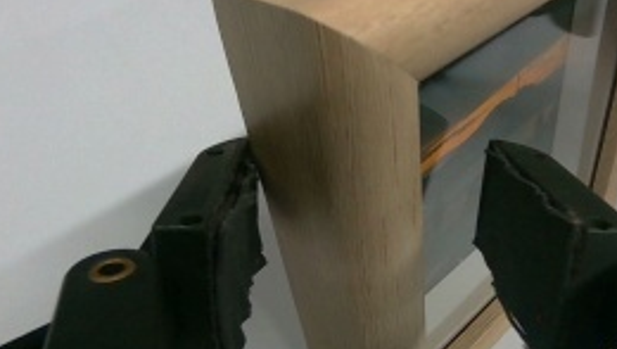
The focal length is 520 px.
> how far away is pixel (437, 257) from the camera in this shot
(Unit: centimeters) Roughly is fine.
It's 11 centimeters away.
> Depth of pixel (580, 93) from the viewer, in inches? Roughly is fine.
Somewhere near 5 inches.
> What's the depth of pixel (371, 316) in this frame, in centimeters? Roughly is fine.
About 9 centimeters.
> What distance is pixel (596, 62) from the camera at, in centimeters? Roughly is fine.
Roughly 12 centimeters from the viewpoint.
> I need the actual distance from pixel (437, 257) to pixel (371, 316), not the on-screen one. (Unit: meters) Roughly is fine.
Around 0.03 meters, point to point.
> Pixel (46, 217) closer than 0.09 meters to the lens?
No
